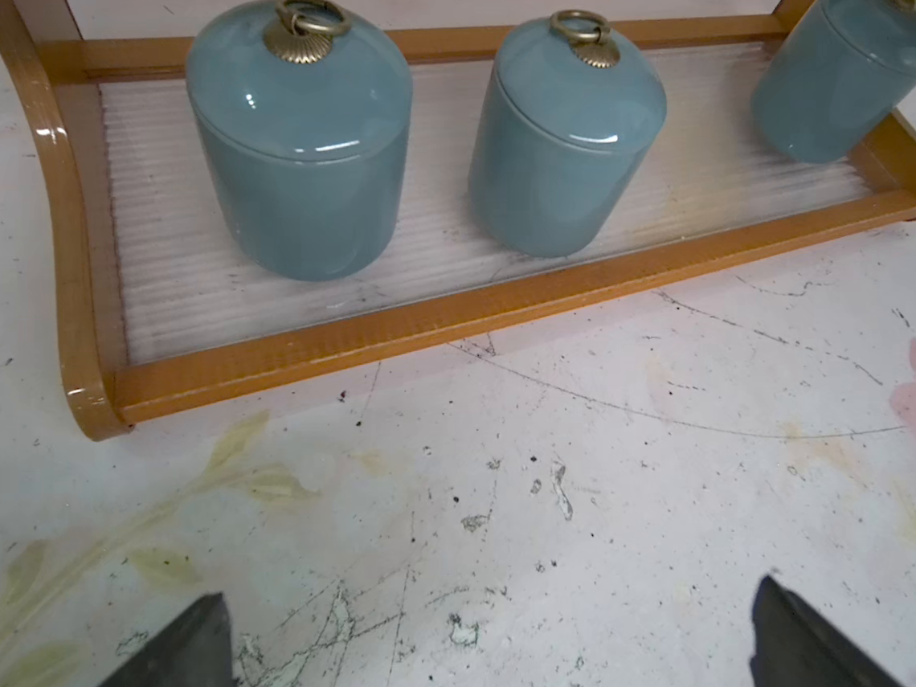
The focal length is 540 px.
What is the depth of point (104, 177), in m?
0.244
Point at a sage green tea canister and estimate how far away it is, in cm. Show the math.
Pixel: (295, 73)
Edge pixels: (208, 164), (411, 107)
Span in the image = sqrt((411 - 208)^2 + (164 - 107)^2) = 211 px
Real span ≈ 7.2 cm
Distance from the camera = focal length * real span / span in the image = 540 * 7.2 / 211 = 18.4 cm
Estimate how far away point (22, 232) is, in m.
0.235
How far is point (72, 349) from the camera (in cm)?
18.1
